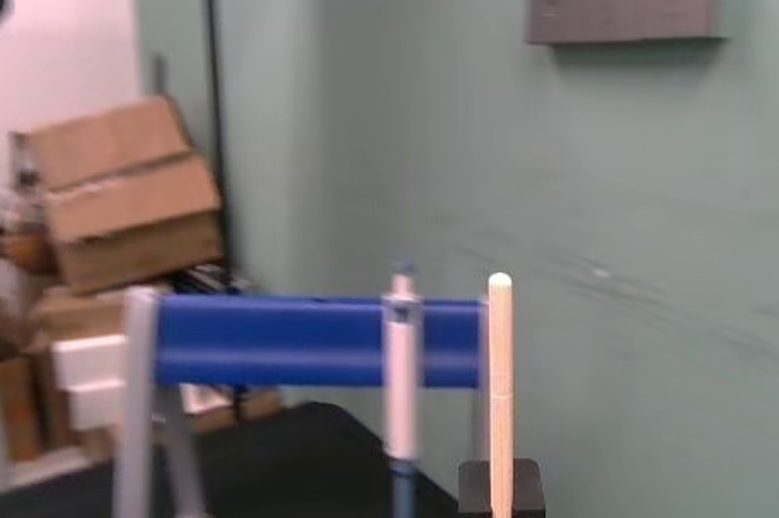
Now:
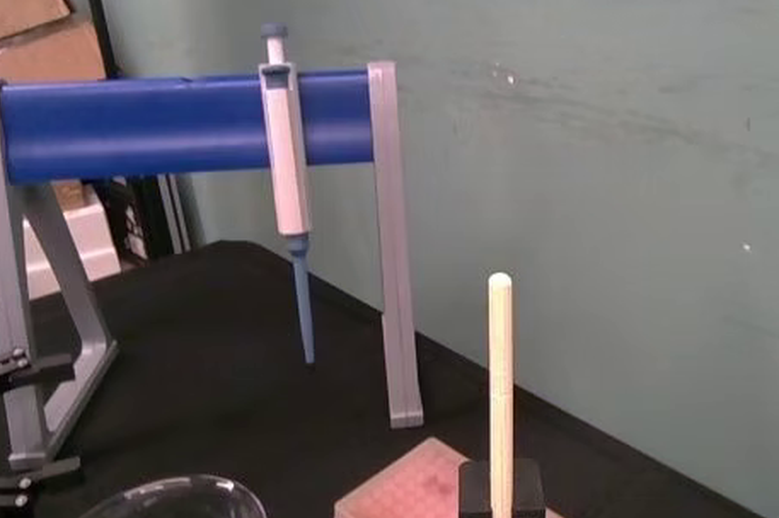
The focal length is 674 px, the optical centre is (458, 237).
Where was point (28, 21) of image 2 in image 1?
[150, 154]
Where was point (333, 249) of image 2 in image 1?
hidden
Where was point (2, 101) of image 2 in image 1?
[162, 311]
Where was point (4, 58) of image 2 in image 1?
[126, 188]
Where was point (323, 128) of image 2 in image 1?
[434, 354]
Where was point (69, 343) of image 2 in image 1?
[165, 508]
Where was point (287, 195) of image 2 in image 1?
[402, 421]
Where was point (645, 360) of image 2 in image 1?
out of view
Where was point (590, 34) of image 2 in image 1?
[684, 246]
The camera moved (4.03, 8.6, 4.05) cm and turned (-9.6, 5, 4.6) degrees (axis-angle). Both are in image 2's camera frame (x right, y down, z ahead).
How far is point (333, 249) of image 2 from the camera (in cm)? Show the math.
In image 1: hidden, so can't triangulate
Estimated depth ≈ 128.7 cm
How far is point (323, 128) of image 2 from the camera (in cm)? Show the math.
In image 1: (434, 354)
Lens distortion: small
Without the rotation = (434, 354) rotated by (9.6, -5, -4.6) degrees = (380, 244)
Parallax in y = 244 − 128 = 116 px
Pixels from centre = 244 − 237 = 7 px
Depth = (focal length × move down − pixels from centre × move ahead) / parallax = (674 × 8.6 − 7 × 4.05) / 116 = (5796.4 − 28.35) / 116 = 5768.05 / 116 = 49.7 cm
